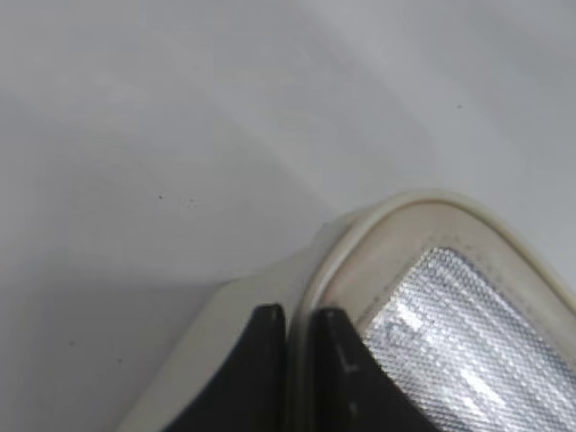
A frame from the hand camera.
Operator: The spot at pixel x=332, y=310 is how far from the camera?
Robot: The depth is 11.4 cm.
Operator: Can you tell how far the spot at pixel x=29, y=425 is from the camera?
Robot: Somewhere near 24.0 cm.
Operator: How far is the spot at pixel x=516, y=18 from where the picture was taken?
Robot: It's roughly 38.0 cm from the lens.
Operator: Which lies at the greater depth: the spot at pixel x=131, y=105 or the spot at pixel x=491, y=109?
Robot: The spot at pixel x=491, y=109, it's more distant.
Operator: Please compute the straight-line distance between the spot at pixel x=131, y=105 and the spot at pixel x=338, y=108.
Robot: It's about 11.5 cm.
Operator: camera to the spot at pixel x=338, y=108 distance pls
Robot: Maybe 32.1 cm.
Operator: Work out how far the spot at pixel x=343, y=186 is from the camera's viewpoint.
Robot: 31.0 cm from the camera.
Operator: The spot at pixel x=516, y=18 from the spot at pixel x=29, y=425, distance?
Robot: The distance is about 37.2 cm.
